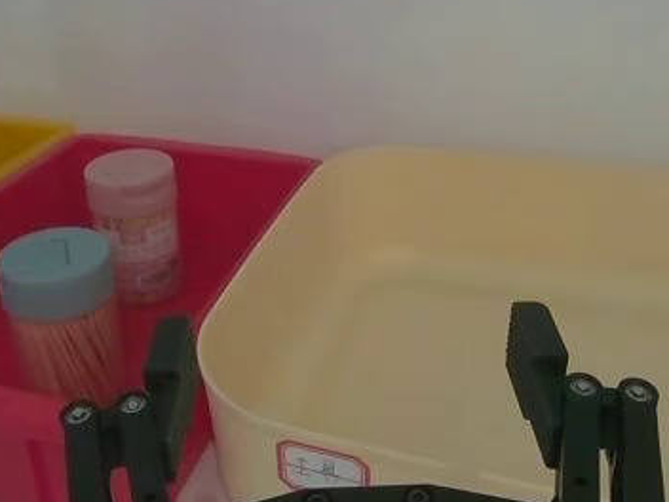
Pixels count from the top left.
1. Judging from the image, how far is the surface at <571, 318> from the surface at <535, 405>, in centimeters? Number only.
27.9
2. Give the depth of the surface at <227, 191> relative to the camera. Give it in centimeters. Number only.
45.7
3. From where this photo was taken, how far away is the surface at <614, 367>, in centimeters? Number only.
39.1
